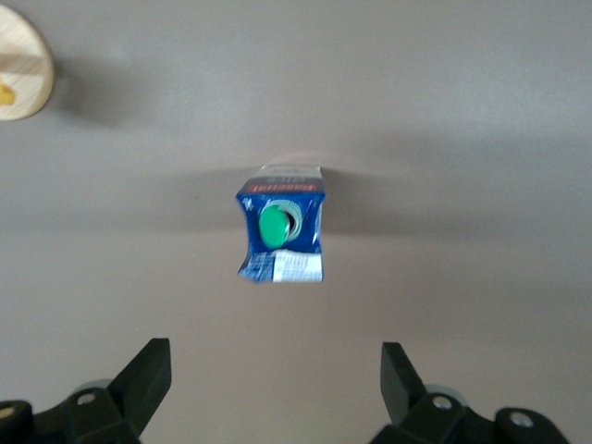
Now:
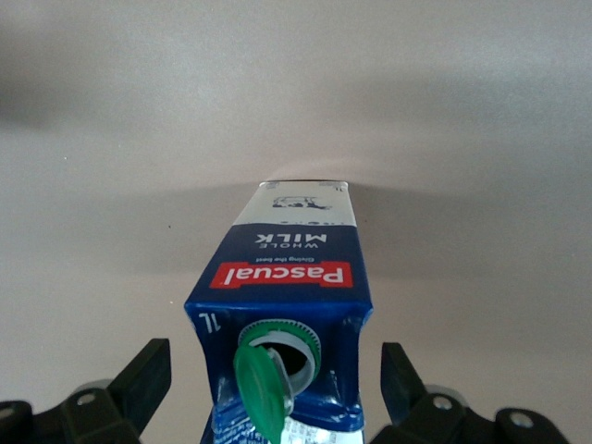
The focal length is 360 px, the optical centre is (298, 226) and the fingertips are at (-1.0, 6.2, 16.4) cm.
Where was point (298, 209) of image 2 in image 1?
[288, 172]
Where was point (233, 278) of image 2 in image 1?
[258, 189]
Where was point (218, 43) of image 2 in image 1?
[238, 76]
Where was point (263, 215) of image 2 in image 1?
[267, 175]
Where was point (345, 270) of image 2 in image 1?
[314, 185]
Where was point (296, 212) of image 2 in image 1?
[287, 173]
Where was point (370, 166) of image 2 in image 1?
[336, 157]
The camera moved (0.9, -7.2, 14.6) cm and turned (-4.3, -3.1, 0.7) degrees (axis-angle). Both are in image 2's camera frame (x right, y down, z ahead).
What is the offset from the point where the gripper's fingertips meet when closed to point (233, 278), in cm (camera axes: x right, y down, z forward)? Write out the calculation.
In image 1: (258, 189)
Lens distortion: small
With the camera's turn undone = (258, 189) rotated by (4.3, 3.1, -0.7) degrees = (277, 162)
Parallax in y = 162 - 278 = -116 px
Pixels from centre = 162 - 226 = -64 px
Depth = (focal length * move down - pixels from centre * move ahead) / parallax = (360 * (-7.2) - (-64) * 14.6) / (-116) = (-2592 - (-934.4)) / (-116) = -1657.6 / (-116) = 14.3 cm
Right of the camera = (x - centre x) * depth / focal length = (233 - 298) * 14.3 / 360 = -2.6 cm
Down from the camera = (y - centre y) * depth / focal length = (278 - 226) * 14.3 / 360 = 2.1 cm
Offset = (right, down, depth) - fingertips = (-2.6, 2.1, 14.3) - (-1.0, 6.2, 16.4) = (-1.6, -4.1, -2.1) cm
Is that point where the fingertips would close? no
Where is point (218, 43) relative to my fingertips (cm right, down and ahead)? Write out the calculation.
In image 1: (238, 76)
Lens distortion: small
With the camera's turn undone = (238, 76) rotated by (4.3, 3.1, -0.7) degrees = (254, 45)
Parallax in x = 254 - 218 = 36 px
Pixels from centre = 254 - 298 = -44 px
Depth = (focal length * move right - pixels from centre * move ahead) / parallax = (360 * 0.9 - (-44) * 14.6) / 36 = (324 - (-642.4)) / 36 = 966.4 / 36 = 26.8 cm
Right of the camera = (x - centre x) * depth / focal length = (218 - 298) * 26.8 / 360 = -6.0 cm
Down from the camera = (y - centre y) * depth / focal length = (43 - 226) * 26.8 / 360 = -13.6 cm
Offset = (right, down, depth) - fingertips = (-6.0, -13.6, 26.8) - (-1.0, 6.2, 16.4) = (-5.0, -19.8, 10.4) cm
Is that point where the fingertips would close? no
